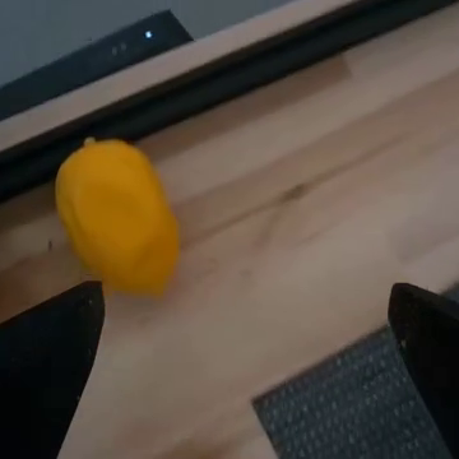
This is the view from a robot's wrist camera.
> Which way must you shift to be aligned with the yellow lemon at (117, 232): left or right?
left
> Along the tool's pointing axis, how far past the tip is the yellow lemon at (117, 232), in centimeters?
The yellow lemon at (117, 232): 7.7 centimeters.
